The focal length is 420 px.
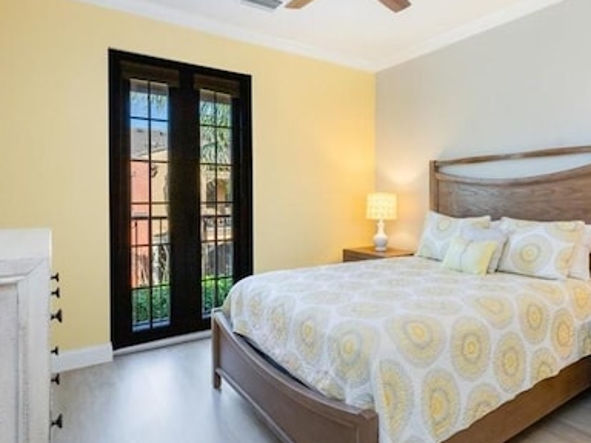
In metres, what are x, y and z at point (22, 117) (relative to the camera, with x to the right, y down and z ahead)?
(-1.89, -0.74, 3.20)

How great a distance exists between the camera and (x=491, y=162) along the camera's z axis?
3.39 m

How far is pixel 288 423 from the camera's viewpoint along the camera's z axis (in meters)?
1.99

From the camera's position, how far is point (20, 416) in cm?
92

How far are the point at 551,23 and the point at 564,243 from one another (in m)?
1.72

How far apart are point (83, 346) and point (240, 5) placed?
2.92m

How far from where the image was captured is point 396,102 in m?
4.48

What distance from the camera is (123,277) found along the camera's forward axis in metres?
3.59

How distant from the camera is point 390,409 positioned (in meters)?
1.51

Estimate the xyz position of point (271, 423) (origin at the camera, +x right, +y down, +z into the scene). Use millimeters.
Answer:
(-100, 990, 2140)

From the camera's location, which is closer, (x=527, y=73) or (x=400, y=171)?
(x=527, y=73)

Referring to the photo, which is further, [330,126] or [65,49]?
[330,126]

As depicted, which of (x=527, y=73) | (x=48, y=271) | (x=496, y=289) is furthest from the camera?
(x=527, y=73)

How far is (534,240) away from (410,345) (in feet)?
5.15

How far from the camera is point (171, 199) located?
3762 millimetres

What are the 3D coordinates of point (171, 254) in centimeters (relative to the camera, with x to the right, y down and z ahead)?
(-103, 27, 379)

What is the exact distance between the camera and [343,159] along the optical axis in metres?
4.59

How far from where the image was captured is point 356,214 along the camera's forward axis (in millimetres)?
4690

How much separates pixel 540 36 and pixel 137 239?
3.63m

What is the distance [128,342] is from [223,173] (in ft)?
5.32

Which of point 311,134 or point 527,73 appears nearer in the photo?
point 527,73

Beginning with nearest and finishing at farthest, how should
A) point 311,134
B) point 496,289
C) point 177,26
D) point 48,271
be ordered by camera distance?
point 48,271 → point 496,289 → point 177,26 → point 311,134

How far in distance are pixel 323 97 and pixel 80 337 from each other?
308 centimetres
